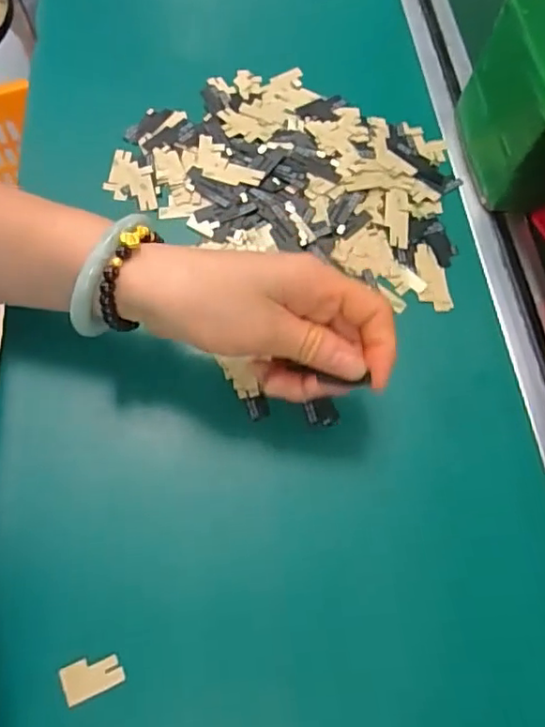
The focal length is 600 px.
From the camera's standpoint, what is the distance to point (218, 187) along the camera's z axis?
0.391 meters

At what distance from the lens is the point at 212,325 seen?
0.268m

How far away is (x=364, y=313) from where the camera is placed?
0.934ft

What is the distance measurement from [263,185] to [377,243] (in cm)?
8.5

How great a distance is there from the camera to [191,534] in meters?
0.479

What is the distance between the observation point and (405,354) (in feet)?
1.514

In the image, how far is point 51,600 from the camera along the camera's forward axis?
45.7cm

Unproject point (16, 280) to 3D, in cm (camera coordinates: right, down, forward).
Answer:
(-12.8, -4.3, 29.3)

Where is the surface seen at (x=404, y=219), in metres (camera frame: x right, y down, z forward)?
(0.087, -0.098, 0.394)

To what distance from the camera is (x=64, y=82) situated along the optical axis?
124.1 cm

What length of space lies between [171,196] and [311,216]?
95 millimetres

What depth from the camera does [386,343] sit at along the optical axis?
285 mm

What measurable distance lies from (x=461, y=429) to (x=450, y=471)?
3.2cm

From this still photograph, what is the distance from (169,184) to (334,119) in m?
0.129

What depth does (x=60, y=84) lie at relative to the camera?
1.247m

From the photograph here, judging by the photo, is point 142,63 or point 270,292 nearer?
point 270,292

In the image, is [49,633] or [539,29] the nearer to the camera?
[539,29]

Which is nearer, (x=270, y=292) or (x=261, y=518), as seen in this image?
(x=270, y=292)

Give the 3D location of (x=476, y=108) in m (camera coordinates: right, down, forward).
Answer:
(0.142, -0.180, 0.406)

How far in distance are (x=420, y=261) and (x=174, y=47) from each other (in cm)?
102.1

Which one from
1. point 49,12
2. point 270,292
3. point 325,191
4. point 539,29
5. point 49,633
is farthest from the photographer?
point 49,12

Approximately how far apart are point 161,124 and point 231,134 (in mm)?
50

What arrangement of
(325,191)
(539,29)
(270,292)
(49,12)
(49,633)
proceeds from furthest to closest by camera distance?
(49,12)
(49,633)
(325,191)
(539,29)
(270,292)
